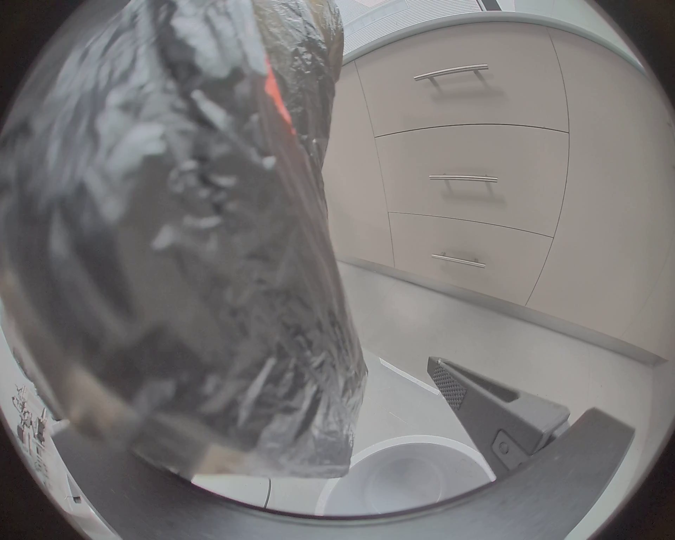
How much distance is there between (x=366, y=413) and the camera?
1.298 ft

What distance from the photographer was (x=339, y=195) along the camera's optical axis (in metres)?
0.642

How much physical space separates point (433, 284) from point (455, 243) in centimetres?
24.9

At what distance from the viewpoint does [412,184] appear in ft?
1.425

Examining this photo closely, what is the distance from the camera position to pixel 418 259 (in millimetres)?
568

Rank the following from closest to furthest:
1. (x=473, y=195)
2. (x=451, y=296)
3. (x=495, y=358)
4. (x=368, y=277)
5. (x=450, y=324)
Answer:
(x=473, y=195) → (x=495, y=358) → (x=450, y=324) → (x=451, y=296) → (x=368, y=277)

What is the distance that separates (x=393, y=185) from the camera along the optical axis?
1.557 feet

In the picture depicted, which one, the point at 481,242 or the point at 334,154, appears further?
the point at 334,154

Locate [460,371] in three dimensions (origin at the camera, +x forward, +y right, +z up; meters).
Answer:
(0.066, 0.055, -0.046)

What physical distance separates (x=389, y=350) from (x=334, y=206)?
55.9 cm

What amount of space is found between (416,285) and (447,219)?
0.356 meters

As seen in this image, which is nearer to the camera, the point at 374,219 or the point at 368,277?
the point at 374,219

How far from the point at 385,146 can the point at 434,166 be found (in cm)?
14.0

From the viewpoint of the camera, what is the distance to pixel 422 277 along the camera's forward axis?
0.672 metres

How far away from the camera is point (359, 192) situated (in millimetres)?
570

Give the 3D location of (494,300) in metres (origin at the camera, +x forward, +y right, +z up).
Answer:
(0.492, 0.527, -0.102)

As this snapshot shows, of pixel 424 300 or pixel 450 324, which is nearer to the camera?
pixel 450 324

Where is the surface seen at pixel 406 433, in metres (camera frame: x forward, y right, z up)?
(0.329, 0.164, -0.391)

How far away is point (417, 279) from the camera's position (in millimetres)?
697

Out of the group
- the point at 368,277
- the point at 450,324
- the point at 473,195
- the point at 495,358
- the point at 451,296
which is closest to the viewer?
the point at 473,195

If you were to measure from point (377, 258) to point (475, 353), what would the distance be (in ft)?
1.555

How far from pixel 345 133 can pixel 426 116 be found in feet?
0.807

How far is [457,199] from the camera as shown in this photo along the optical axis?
373mm
